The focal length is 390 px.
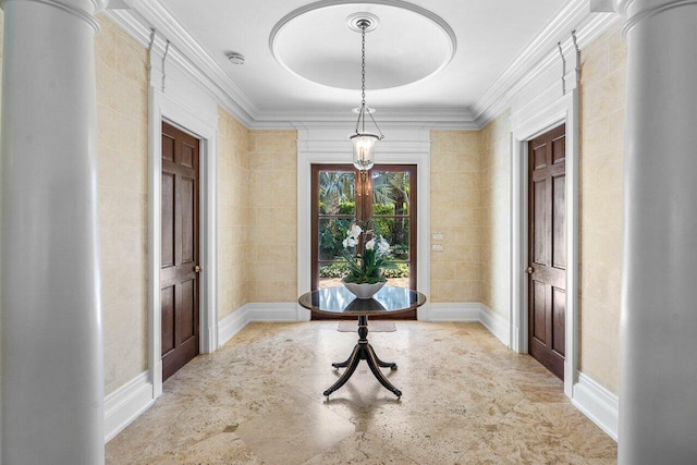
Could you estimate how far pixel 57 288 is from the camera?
116cm

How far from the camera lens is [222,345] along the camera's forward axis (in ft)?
13.1

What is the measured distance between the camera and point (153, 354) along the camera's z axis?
277 centimetres

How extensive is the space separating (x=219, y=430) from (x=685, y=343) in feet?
7.62

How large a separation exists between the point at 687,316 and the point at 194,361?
3561 mm

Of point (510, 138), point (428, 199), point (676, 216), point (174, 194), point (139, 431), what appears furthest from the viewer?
point (428, 199)

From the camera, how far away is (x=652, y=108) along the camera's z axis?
1146 millimetres

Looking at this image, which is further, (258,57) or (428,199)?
(428,199)

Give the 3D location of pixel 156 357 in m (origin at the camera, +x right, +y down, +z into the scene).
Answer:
(-1.38, 0.90, 2.80)

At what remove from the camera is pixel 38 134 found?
1147 millimetres

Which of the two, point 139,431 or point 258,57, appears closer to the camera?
point 139,431

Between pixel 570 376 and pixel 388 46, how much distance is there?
2.88m

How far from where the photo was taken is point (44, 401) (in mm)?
1155

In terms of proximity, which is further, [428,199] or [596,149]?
[428,199]

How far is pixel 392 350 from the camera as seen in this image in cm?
386

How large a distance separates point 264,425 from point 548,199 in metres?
2.87

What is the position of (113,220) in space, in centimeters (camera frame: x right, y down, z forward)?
(-143, -7, 239)

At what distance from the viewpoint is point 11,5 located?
1.16 meters

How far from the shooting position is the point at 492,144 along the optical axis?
4.48m

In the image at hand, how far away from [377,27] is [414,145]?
219 centimetres

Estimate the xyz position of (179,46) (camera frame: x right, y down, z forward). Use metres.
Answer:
(-1.28, -1.41, 2.96)

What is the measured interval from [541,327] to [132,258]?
339cm

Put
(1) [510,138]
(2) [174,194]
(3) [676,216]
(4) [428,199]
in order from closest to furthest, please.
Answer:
(3) [676,216]
(2) [174,194]
(1) [510,138]
(4) [428,199]
